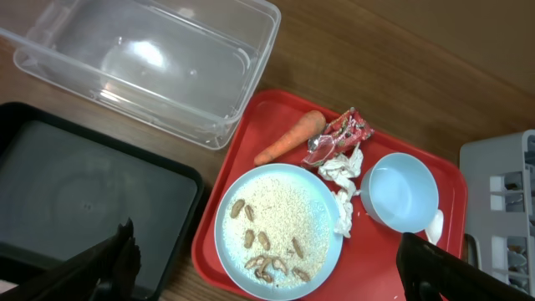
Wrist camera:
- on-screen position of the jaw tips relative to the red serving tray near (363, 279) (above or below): above
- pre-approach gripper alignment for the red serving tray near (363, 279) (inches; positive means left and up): [-6, -11]
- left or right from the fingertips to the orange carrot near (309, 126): right
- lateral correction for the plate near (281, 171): right
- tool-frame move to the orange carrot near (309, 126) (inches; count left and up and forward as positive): [-2, -3, 12]
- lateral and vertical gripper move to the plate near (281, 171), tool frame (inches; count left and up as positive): [-1, -5]
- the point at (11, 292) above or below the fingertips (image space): below
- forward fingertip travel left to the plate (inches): 11
